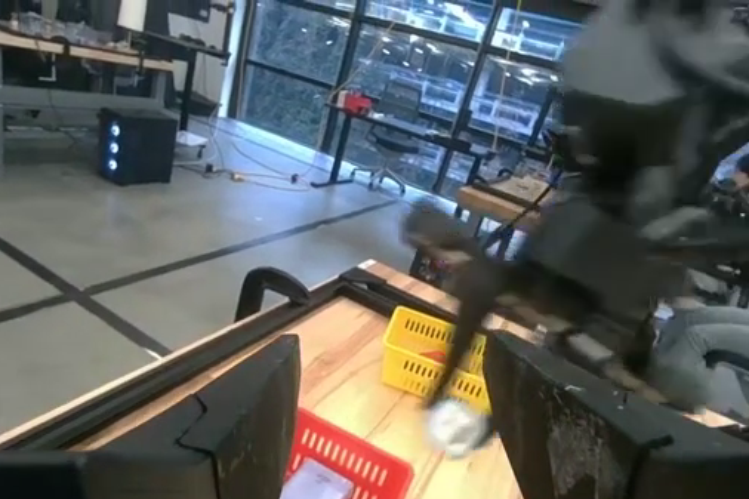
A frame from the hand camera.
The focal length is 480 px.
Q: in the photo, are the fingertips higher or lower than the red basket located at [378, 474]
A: higher
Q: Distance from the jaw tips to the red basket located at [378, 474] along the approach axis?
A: 0.204 meters
